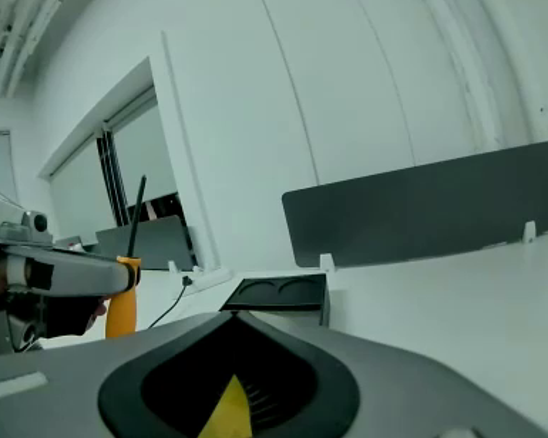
Input: Determine whether the screwdriver seen at [121, 307] or the point at [345, 39] is closer to the camera.
Output: the screwdriver seen at [121, 307]
Input: Compare the depth of the point at [150, 147] and the point at [242, 245]. Which is farther?
Output: the point at [150, 147]
Input: The screwdriver seen at [121, 307] and the point at [345, 39]: distance?
Output: 844 millimeters
Input: Work out how far the point at [271, 135] is from the camera's viewpoint.
Output: 702 millimeters
Input: From the point at [271, 135], how far is the point at [124, 121]?
Output: 1100 millimeters
